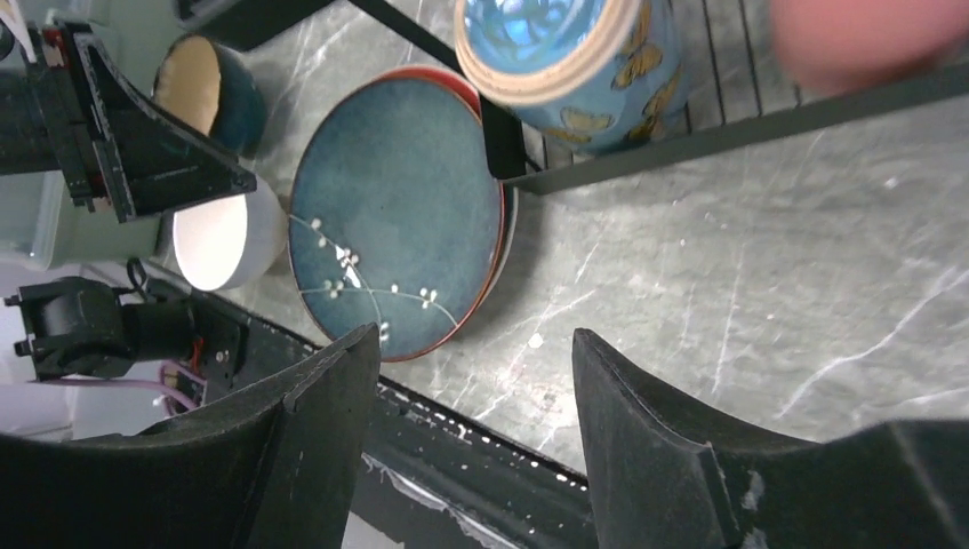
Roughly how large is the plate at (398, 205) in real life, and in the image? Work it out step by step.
True span ≈ 20.7 cm
Edge pixels: (396, 79), (396, 360)
Span in pixels = 360 - 79 = 281 px
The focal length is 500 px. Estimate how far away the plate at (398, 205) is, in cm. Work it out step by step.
Depth = focal length × true span / span in pixels = 500 × 20.7 / 281 = 36.8 cm
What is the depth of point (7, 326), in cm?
41.3
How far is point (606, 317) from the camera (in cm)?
32.0
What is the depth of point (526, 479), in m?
0.346
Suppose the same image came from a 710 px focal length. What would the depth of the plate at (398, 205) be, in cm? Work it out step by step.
Depth = focal length × true span / span in pixels = 710 × 20.7 / 281 = 52.3 cm
